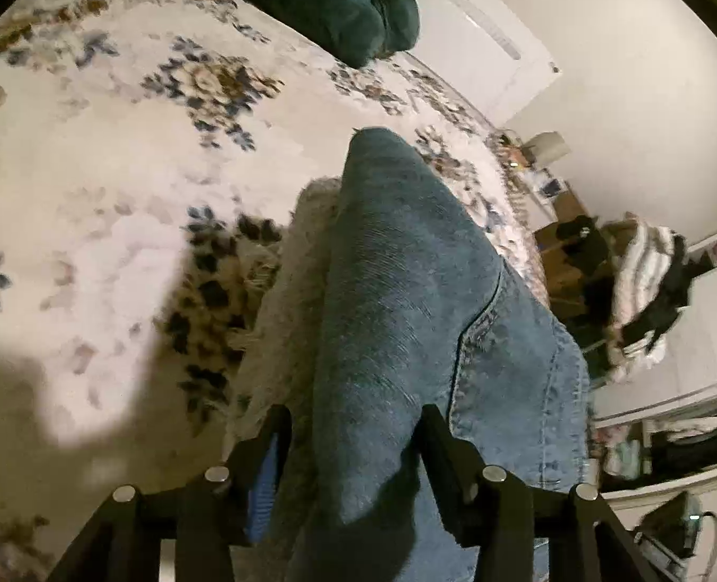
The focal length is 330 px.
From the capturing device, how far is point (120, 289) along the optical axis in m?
0.18

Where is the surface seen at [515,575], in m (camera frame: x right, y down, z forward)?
(0.031, 0.053, 0.038)

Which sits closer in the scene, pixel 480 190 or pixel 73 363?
pixel 73 363

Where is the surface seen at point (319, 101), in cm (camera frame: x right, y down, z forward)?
(-5.7, -30.0, 44.4)

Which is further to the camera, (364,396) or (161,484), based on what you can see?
(161,484)

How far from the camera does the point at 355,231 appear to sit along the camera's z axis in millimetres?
131

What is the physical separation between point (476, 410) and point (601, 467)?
106.36 inches

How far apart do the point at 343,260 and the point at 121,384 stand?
0.17 metres

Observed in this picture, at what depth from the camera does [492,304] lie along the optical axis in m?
0.16

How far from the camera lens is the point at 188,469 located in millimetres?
167

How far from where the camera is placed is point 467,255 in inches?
5.99

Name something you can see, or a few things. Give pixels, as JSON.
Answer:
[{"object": "floral blanket", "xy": [81, 178]}, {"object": "dark green cushion", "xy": [346, 8]}]

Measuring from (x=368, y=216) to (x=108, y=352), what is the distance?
0.18 metres

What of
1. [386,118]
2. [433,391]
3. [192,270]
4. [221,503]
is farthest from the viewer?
[386,118]

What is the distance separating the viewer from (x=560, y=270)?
1530mm

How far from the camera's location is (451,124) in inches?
31.39

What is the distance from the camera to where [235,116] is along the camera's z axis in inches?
12.71

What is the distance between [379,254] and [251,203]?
20.9cm
